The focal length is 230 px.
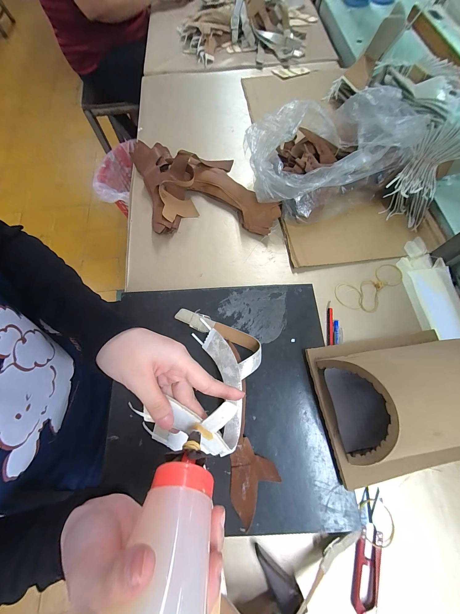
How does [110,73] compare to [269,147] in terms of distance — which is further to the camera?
[110,73]

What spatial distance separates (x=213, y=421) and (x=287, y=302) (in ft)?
0.678

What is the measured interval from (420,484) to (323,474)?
12.9 centimetres

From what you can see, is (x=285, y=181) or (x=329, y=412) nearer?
(x=329, y=412)

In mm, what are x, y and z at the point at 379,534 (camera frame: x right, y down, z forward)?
(175, 266, 274)

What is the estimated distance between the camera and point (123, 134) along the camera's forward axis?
106.2 cm

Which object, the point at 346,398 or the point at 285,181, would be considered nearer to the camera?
the point at 346,398

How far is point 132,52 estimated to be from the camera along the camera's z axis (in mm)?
675

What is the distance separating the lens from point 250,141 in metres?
0.388

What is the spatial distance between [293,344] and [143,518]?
0.813ft

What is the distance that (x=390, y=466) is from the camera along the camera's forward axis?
0.900 feet

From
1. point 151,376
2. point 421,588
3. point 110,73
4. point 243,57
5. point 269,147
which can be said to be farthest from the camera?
point 110,73

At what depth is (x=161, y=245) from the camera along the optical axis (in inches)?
16.80

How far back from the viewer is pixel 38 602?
2.568ft

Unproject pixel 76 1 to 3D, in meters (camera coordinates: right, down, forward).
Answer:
(-0.415, -0.826, 0.633)

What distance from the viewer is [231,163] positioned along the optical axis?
492 millimetres

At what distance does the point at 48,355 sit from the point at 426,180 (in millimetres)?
595

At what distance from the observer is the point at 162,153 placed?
0.475 meters

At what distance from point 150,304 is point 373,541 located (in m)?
0.406

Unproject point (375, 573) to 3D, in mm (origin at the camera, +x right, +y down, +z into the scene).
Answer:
(162, 297, 261)

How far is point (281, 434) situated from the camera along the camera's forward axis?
0.294 meters

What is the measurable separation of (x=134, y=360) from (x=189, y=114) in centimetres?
65.9

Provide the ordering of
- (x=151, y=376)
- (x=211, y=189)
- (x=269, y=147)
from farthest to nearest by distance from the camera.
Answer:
(x=211, y=189) → (x=269, y=147) → (x=151, y=376)
